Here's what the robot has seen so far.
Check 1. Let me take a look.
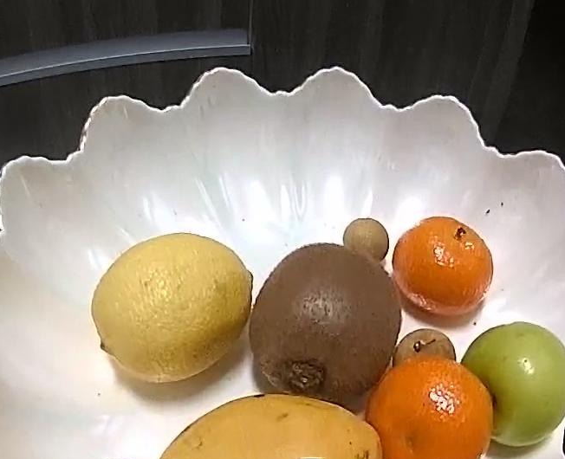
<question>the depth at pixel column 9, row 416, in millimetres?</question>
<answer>It's roughly 149 millimeters from the lens.</answer>
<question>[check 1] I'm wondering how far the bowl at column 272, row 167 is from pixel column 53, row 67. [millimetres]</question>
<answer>Looks like 464 millimeters.</answer>
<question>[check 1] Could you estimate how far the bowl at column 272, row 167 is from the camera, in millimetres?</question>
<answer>About 287 millimeters from the camera.</answer>
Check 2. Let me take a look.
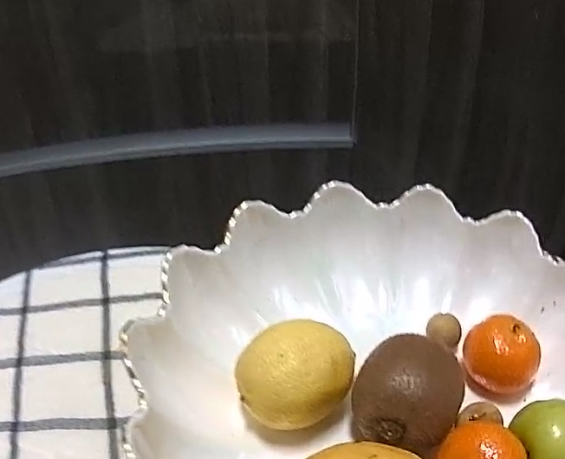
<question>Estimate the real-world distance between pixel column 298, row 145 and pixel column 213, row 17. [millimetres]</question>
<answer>The distance is about 217 millimeters.</answer>
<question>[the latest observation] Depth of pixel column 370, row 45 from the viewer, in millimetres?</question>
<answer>It's roughly 693 millimeters from the lens.</answer>
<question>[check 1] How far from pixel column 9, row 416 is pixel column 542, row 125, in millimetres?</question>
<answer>Approximately 779 millimeters.</answer>
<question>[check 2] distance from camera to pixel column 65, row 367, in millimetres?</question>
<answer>Roughly 312 millimeters from the viewpoint.</answer>
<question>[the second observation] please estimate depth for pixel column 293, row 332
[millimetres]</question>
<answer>Roughly 256 millimeters.</answer>
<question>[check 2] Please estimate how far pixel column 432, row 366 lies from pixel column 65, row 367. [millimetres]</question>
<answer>Roughly 224 millimeters in a straight line.</answer>
